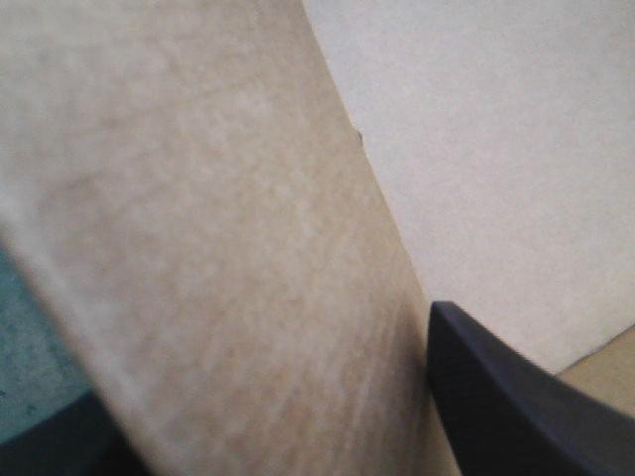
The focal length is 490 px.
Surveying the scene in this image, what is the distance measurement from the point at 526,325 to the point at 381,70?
10.9 centimetres

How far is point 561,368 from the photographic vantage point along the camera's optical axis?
19.0cm

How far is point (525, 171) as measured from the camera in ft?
0.580

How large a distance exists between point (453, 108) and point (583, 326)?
0.098 m

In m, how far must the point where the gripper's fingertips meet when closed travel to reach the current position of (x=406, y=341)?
0.023

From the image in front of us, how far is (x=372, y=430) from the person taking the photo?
0.090m

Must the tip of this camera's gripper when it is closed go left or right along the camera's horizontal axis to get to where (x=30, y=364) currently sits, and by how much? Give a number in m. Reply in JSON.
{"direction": "left", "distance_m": 0.094}

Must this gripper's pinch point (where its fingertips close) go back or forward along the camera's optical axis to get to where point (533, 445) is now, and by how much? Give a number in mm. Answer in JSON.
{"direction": "back", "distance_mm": 52}

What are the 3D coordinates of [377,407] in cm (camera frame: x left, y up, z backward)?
(-1.2, -3.8, -9.6)

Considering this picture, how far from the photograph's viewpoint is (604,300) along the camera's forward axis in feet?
0.619

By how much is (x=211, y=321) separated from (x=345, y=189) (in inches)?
2.84

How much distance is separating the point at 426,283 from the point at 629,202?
0.270 ft

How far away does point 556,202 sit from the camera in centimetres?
18.0

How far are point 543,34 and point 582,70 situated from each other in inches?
0.78

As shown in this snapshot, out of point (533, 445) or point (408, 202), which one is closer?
point (533, 445)

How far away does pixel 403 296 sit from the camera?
0.458 ft

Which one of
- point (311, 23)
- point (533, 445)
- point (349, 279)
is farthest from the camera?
point (311, 23)

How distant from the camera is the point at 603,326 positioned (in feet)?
0.624

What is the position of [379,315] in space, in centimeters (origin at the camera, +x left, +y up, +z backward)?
(-1.5, -2.4, -11.5)

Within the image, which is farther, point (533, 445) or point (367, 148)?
point (367, 148)

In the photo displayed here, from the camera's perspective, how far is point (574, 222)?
18.2cm

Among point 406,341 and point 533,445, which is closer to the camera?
point 533,445

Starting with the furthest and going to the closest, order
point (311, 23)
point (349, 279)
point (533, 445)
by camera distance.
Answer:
point (311, 23), point (349, 279), point (533, 445)

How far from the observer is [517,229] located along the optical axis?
180 mm

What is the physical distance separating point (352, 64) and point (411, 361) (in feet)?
0.315

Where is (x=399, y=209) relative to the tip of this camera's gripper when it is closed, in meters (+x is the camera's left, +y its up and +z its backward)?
(-0.029, 0.033, -0.052)

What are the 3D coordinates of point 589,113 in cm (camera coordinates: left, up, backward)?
(-9.9, 3.6, -17.7)
